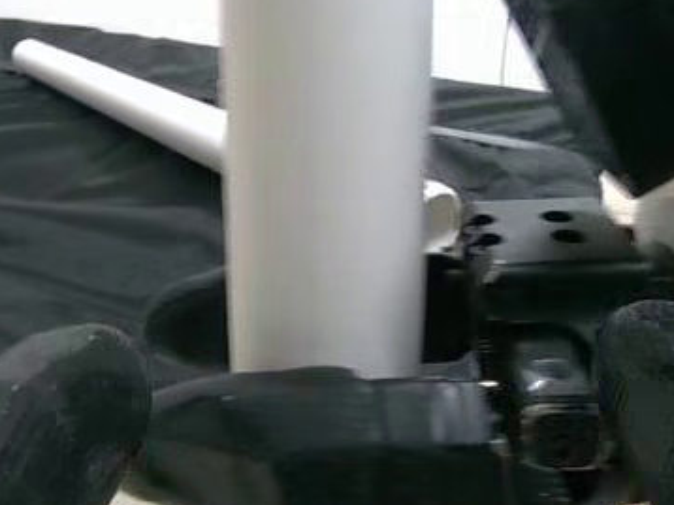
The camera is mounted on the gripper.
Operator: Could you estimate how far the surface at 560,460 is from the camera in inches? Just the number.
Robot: 4.5
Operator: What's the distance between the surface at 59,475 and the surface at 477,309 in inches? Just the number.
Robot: 3.5
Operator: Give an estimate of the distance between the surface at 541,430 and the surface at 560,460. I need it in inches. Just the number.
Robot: 0.2
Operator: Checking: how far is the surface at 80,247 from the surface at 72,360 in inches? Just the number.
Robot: 13.2
